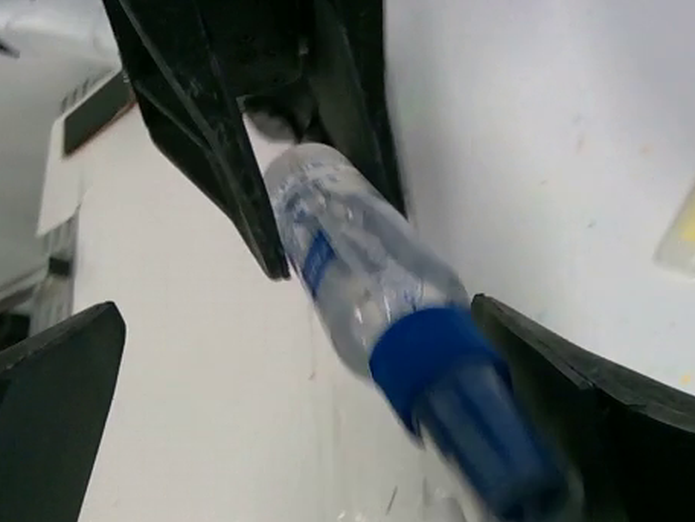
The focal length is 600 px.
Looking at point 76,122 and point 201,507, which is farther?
point 76,122

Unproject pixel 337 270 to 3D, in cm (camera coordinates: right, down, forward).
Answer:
(-0.2, 0.2, 13.4)

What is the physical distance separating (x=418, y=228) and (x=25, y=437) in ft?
1.254

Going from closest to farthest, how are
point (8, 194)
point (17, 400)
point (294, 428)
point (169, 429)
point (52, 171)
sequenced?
point (17, 400) < point (294, 428) < point (169, 429) < point (52, 171) < point (8, 194)

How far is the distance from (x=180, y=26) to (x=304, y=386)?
372mm

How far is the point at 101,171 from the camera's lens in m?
0.808

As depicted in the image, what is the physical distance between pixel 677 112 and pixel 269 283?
342mm

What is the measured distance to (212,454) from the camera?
530 mm

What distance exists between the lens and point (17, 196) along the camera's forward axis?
1.340 metres

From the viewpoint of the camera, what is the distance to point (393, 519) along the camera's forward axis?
409 mm

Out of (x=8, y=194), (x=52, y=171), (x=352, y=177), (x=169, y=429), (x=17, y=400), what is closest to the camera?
(x=17, y=400)

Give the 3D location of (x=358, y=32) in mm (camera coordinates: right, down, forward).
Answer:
(3, -66, 171)

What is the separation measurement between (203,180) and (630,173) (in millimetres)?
290

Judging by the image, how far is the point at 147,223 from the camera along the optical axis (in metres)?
0.698

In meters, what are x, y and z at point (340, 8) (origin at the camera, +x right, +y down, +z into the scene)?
(-0.002, -0.072, 0.168)

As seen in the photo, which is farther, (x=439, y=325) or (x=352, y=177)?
(x=352, y=177)

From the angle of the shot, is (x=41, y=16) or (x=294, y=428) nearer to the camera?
(x=41, y=16)

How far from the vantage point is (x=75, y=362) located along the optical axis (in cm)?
11.8

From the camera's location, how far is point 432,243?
0.450 metres

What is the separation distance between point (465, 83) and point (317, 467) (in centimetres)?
31.6

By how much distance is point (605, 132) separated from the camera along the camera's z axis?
0.392 m

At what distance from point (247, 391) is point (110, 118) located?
0.512 metres

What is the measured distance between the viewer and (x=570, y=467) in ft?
0.306
